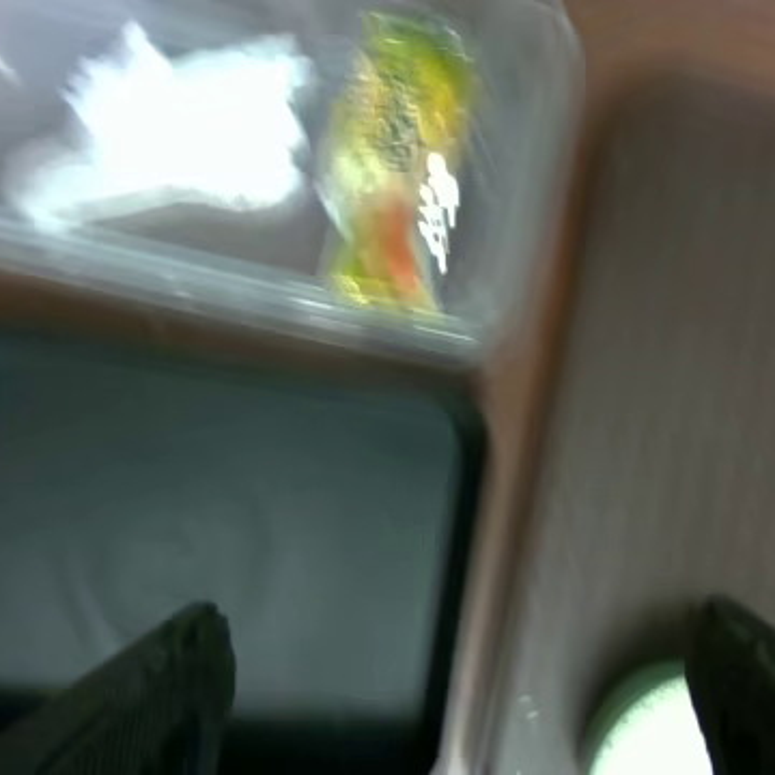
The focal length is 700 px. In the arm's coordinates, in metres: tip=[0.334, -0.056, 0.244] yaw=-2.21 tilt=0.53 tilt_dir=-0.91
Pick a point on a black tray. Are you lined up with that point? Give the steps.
Black tray: pixel (95, 485)
Spot straight below the gripper: (373, 483)
Gap right in the image ≈ -0.129 m
Gap up in the image ≈ 0.000 m
Image right, in the arm's axes = (cos(yaw), sin(yaw)) = (cos(-2.21), sin(-2.21)) = (-0.597, -0.803)
Image up, in the arm's axes = (-sin(yaw), cos(yaw)) = (0.803, -0.597)
Move = gap right * image right + gap up * image up = -0.129 * (-0.597, -0.803) + 0.000 * (0.803, -0.597) = (0.077, 0.104) m
Goal = tip + move = (0.334, -0.056) + (0.077, 0.104) = (0.411, 0.048) m
Length of the move = sqrt(0.077^2 + 0.104^2) = 0.129 m
Lined up (within 0.02 m)? 0.129 >= 0.02, so no
